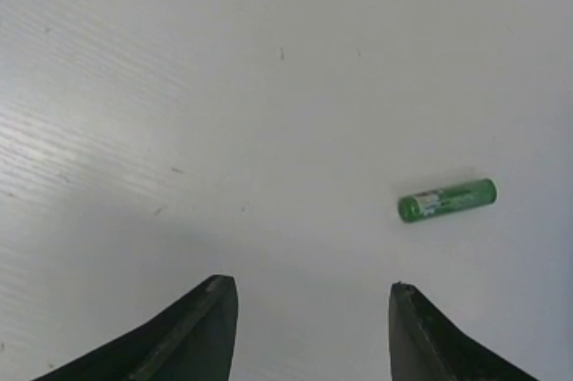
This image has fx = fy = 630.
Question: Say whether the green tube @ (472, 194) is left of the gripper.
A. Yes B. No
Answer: B

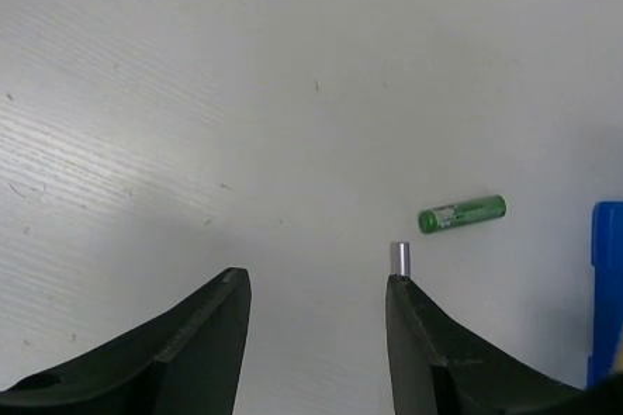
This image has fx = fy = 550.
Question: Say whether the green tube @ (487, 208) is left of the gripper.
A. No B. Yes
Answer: A

